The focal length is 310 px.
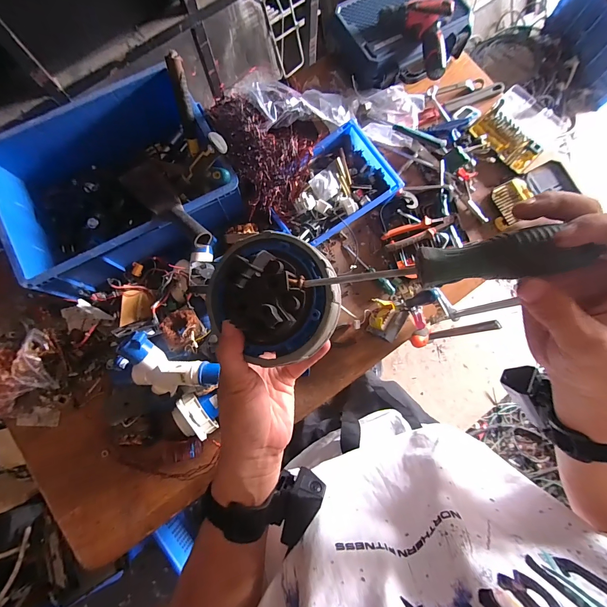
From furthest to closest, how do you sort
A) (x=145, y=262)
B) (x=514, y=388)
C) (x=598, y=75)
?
(x=598, y=75)
(x=145, y=262)
(x=514, y=388)

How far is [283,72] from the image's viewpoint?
1.28m

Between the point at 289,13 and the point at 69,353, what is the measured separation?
4.407 ft

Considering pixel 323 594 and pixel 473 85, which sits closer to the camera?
pixel 323 594

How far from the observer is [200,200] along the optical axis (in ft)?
2.16

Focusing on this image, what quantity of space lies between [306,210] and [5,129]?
0.69m

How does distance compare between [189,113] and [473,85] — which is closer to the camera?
[189,113]

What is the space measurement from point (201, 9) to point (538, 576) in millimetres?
1120

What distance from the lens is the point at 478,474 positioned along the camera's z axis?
0.38 meters

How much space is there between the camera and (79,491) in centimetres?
72.2

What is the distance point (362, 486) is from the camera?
0.38 m

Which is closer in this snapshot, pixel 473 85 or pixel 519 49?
pixel 473 85

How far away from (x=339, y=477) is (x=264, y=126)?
2.427ft

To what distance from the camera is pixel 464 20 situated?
855mm

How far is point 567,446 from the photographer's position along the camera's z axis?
0.899 feet

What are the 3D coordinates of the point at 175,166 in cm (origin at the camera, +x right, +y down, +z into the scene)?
(-34.0, -36.4, 82.7)

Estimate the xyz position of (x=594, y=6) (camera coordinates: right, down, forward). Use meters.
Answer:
(1.542, -1.574, 1.651)

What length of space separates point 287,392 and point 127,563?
117.3 cm

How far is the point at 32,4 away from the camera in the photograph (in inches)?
23.67

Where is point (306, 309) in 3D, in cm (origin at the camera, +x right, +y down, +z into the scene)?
(0.2, 0.5, 24.2)

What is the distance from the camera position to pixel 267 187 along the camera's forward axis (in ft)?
2.29

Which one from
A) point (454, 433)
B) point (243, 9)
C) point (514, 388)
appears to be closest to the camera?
point (514, 388)

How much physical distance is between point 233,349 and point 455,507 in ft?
0.83
